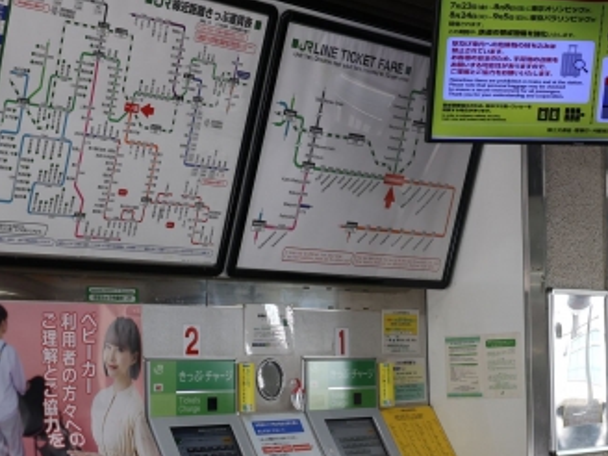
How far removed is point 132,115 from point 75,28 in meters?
0.40

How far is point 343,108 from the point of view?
5.10 m

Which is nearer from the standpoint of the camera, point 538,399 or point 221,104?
point 221,104

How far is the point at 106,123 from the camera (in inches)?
167

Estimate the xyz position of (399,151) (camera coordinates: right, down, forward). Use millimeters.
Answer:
(417, -336, 5361)

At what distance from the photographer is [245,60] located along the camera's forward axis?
183 inches

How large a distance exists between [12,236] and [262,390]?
142 cm

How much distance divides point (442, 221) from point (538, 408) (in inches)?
37.6

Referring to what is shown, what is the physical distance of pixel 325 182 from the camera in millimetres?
5104

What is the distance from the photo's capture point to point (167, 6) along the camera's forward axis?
171 inches

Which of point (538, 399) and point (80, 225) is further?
point (538, 399)

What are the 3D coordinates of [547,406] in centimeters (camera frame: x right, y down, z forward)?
(109, 80, 545)

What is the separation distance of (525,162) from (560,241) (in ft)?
1.37

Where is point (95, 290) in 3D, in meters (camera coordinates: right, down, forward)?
(-0.78, 0.23, 4.45)

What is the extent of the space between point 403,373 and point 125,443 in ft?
5.53

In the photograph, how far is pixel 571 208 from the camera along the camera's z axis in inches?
226

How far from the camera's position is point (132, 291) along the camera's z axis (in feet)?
15.0

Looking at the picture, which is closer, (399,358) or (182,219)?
(182,219)

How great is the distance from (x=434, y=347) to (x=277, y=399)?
1.02 m

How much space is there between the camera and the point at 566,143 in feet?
15.1

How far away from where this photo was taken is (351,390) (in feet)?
17.6
